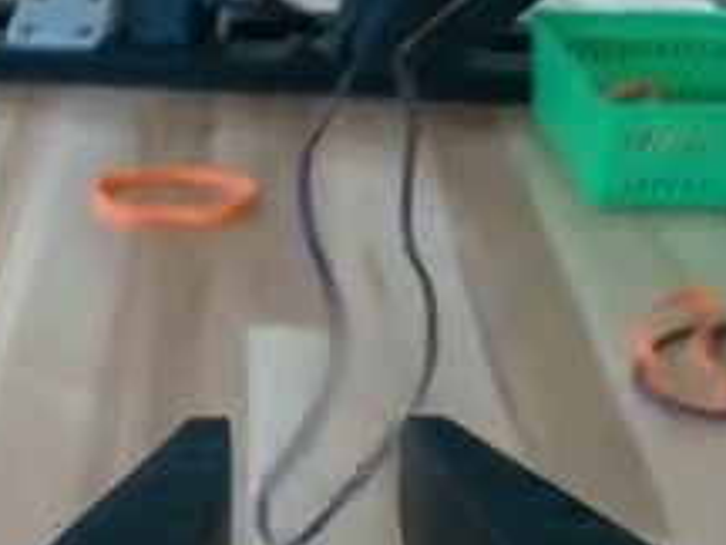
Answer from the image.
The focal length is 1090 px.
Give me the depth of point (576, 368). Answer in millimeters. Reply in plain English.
Its depth is about 414 millimetres.
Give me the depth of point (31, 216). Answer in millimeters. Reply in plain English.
Its depth is about 458 millimetres.
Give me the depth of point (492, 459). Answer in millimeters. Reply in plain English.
Its depth is about 96 millimetres.
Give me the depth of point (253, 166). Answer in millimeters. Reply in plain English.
Its depth is about 515 millimetres.
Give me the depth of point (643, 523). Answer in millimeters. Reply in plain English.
Its depth is about 353 millimetres.
